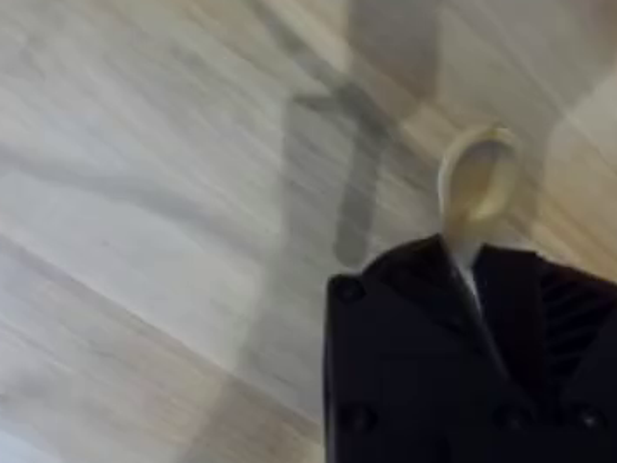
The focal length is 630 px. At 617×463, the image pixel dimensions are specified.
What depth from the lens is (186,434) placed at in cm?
31.3

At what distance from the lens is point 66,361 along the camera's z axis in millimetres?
288

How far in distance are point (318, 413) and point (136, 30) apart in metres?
0.196

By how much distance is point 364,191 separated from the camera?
0.260 meters

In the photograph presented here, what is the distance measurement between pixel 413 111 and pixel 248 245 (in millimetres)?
88

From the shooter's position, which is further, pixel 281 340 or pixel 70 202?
pixel 281 340

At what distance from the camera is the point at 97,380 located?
0.294m

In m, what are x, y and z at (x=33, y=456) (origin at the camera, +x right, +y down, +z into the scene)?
(-0.133, 0.109, 0.312)

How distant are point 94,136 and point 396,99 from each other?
4.60 inches

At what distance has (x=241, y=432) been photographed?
315 mm

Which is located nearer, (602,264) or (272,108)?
(272,108)

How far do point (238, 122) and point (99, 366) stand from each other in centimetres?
13.3

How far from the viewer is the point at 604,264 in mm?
286

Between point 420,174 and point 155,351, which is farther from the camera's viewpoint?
point 155,351

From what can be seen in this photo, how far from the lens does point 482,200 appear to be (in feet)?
0.662

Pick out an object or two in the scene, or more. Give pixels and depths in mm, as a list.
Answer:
- spoon [477,189]: 202 mm

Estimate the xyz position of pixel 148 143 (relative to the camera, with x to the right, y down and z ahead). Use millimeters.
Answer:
(-62, -34, 245)

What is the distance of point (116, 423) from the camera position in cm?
30.7
